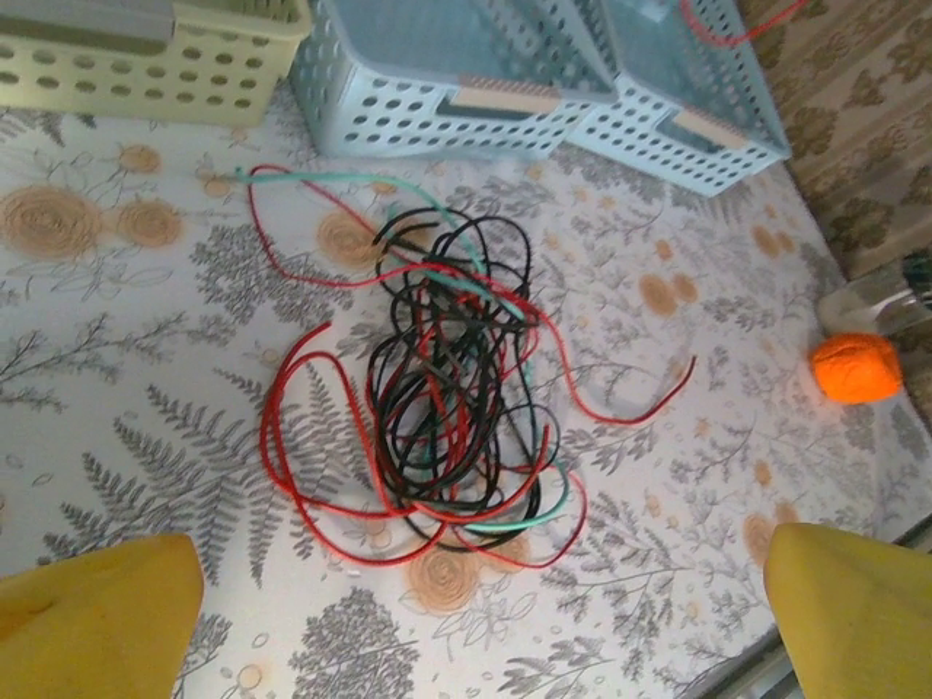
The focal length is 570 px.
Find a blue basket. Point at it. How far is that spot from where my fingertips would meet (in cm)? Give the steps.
Where the fingertips would meet: at (481, 558), depth: about 9.4 cm
Blue basket: at (439, 79), depth: about 30.7 cm
Forward = object depth - fingertip depth = 30.7 - 9.4 = 21.3 cm
Right of the fingertips: about -1.9 cm
Down from the fingertips: about -18.2 cm
Straight-line distance = sqrt(forward^2 + right^2 + down^2) = sqrt(21.3^2 + (-1.9)^2 + (-18.2)^2) = 28.1 cm
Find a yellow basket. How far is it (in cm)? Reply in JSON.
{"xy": [227, 54], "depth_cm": 27.7}
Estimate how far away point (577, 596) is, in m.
0.320
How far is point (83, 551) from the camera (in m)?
0.221
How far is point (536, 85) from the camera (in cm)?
34.9
